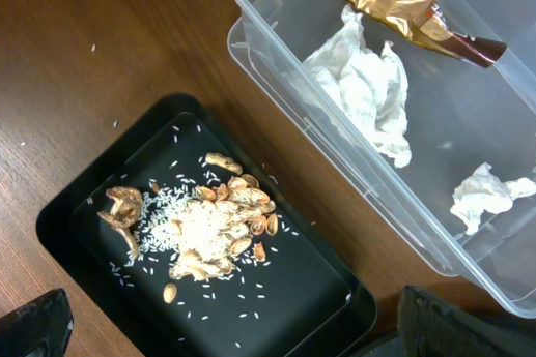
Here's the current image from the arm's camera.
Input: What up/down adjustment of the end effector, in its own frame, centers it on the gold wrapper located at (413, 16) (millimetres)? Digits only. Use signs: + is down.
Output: -79
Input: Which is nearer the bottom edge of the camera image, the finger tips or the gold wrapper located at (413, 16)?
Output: the finger tips
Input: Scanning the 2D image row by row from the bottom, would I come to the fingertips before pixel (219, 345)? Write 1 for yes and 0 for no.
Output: 0
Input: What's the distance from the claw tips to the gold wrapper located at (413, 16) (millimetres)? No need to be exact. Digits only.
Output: 309
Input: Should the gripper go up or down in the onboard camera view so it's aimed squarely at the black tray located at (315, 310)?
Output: down
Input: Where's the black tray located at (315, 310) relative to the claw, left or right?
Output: right
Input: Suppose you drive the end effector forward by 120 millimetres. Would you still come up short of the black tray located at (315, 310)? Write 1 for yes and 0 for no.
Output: 1
